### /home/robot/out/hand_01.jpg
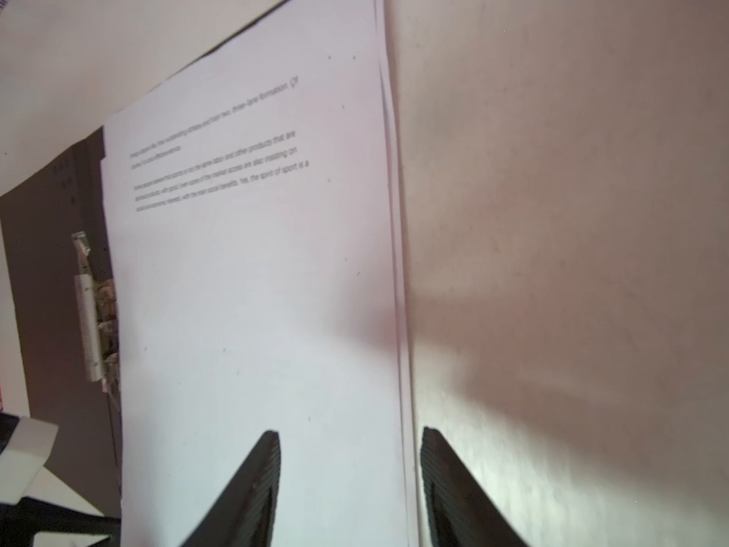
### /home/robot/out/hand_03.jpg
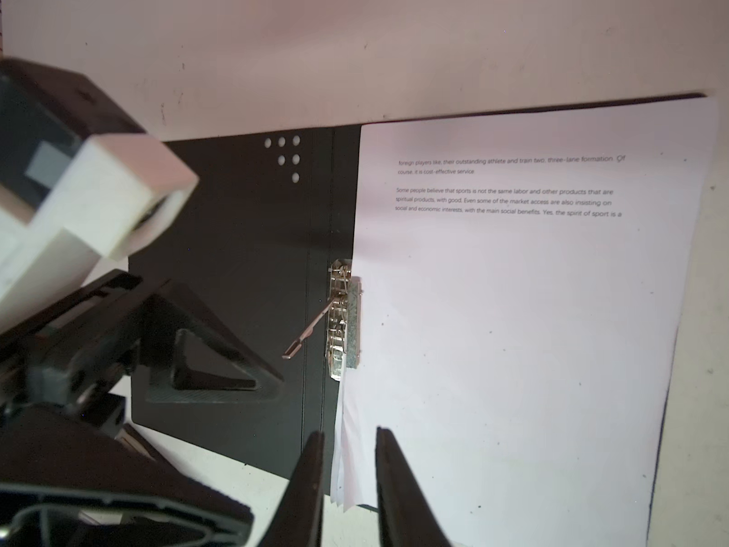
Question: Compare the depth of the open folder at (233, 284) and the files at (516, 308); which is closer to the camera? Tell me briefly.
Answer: The files is closer.

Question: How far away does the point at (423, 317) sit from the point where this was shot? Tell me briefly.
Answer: It's 244 millimeters away.

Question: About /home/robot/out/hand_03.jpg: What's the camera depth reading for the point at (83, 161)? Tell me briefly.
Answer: 81 millimeters, roughly.

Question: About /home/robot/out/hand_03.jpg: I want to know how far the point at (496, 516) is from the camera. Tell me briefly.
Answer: It's about 239 millimeters away.

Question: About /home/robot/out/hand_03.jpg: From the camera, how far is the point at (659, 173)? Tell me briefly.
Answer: Somewhere near 197 millimeters.

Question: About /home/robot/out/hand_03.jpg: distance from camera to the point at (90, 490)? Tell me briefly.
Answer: Approximately 90 millimeters.

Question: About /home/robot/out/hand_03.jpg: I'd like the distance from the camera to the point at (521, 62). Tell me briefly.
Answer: About 214 millimeters.

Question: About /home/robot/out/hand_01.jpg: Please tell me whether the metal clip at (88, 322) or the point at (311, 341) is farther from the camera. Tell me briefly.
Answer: The metal clip at (88, 322) is farther.

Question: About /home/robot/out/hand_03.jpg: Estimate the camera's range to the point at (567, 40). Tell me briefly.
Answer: It's roughly 205 millimeters from the lens.

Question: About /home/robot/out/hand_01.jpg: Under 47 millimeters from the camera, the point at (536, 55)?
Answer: no

